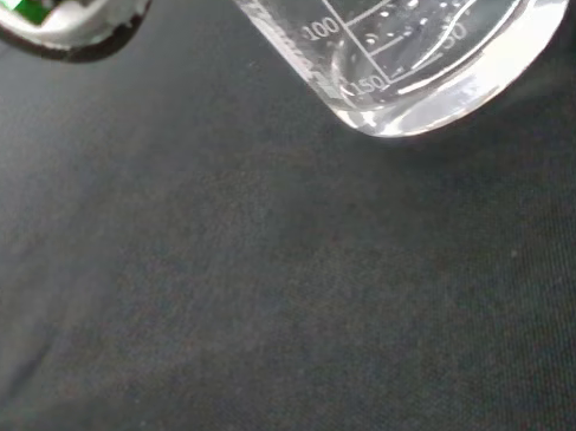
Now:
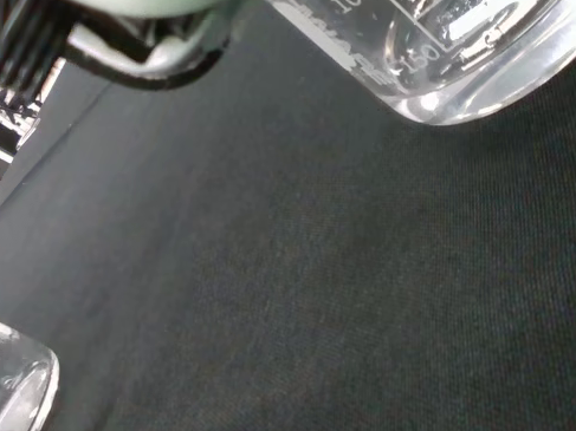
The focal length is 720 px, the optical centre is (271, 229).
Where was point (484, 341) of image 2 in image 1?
[392, 321]
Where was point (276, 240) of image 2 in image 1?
[219, 213]
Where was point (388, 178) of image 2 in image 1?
[325, 174]
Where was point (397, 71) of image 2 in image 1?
[349, 92]
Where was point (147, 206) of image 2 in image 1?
[86, 158]
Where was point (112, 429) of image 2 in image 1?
[50, 365]
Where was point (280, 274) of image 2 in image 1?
[222, 244]
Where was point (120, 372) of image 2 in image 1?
[57, 314]
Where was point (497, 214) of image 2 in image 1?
[413, 220]
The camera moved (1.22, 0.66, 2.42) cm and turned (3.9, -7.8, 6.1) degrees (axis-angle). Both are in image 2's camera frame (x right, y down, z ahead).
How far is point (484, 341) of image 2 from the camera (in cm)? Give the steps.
Match in image 1: (392, 321)
Lens distortion: small
Corrected for the turn = (392, 321) rotated by (-3.9, 7.8, -6.1) degrees = (510, 356)
Disparity in x = 510 − 484 = 26 px
Pixels from centre = 510 − 271 = 239 px
Depth = (focal length × move right − pixels from centre × move ahead) ÷ disparity = (720 × 1.22 − 239 × 2.42) ÷ 26 = (878.4 − 578.38) ÷ 26 = 300.02 ÷ 26 = 11.5 cm
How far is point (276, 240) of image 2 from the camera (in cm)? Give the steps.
Match in image 1: (219, 213)
Lens distortion: small
Corrected for the turn = (219, 213) rotated by (-3.9, 7.8, -6.1) degrees = (318, 262)
Disparity in x = 318 − 276 = 42 px
Pixels from centre = 318 − 271 = 47 px
Depth = (focal length × move right − pixels from centre × move ahead) ÷ disparity = (720 × 1.22 − 47 × 2.42) ÷ 42 = (878.4 − 113.74) ÷ 42 = 764.66 ÷ 42 = 18.2 cm
